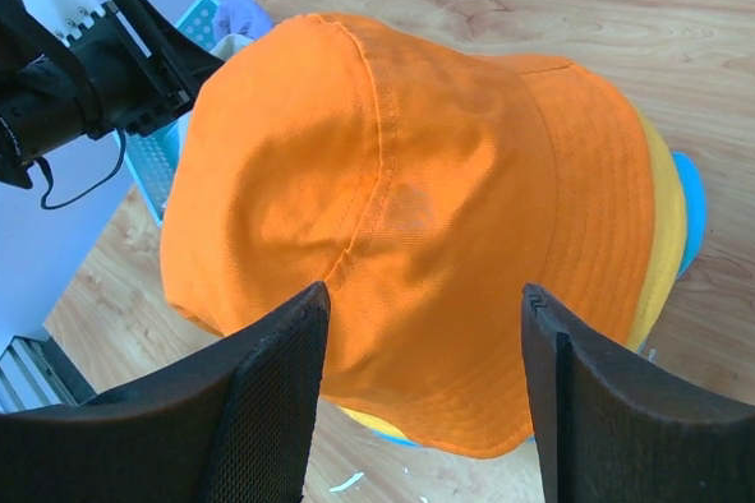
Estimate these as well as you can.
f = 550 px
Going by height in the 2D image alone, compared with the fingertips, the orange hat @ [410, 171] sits higher.
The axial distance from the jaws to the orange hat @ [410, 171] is 6 cm.
